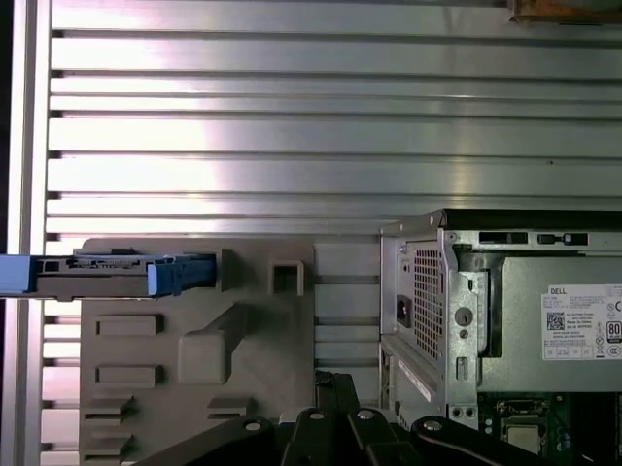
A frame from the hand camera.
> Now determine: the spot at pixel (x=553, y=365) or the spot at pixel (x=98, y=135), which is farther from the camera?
The spot at pixel (x=98, y=135)
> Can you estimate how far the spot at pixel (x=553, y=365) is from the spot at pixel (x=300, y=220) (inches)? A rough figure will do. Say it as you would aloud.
Nine inches
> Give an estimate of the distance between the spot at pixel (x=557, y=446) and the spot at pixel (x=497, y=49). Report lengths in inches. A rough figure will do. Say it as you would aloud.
Fifteen inches
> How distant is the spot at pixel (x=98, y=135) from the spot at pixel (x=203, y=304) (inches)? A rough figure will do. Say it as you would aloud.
Eight inches
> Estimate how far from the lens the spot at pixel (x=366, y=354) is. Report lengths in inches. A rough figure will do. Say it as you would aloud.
Fifteen inches
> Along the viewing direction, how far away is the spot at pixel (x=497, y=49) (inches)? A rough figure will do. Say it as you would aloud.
Fifteen inches
